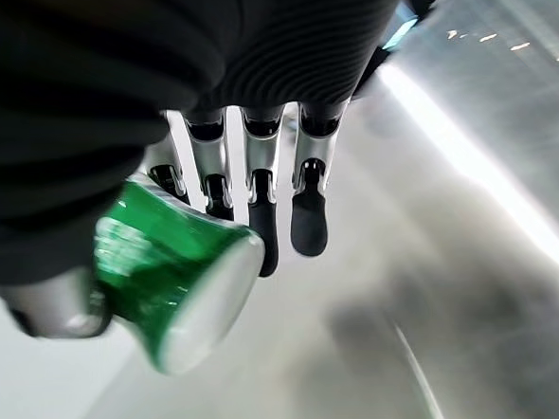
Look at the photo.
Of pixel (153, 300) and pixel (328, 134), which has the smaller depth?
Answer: pixel (153, 300)
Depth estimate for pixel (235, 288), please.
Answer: about 10.0 centimeters
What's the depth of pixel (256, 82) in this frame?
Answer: about 7.9 centimeters
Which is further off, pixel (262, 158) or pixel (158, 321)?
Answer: pixel (262, 158)
